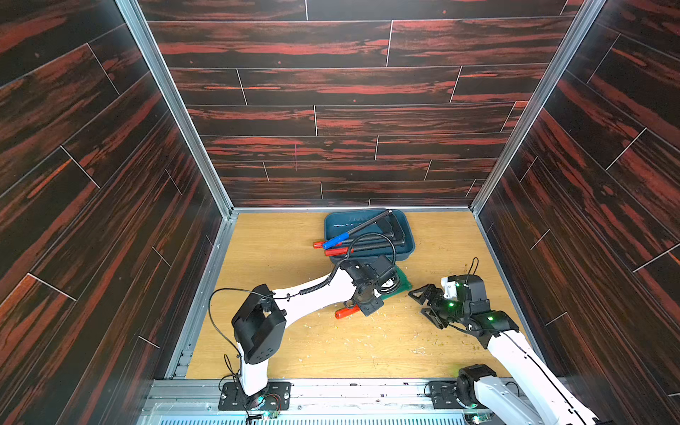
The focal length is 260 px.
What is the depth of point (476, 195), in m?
1.216
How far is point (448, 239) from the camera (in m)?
1.147
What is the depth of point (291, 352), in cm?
84.2
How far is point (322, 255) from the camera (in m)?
0.982
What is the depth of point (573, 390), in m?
0.758
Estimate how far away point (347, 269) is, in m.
0.602
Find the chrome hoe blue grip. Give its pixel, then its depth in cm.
(337, 240), 97.8 cm
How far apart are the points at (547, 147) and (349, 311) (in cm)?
81.5
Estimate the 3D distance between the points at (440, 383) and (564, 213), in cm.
62.2
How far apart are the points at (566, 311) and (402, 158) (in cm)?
73.1
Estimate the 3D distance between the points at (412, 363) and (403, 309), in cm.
17.9
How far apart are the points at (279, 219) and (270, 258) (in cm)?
22.1
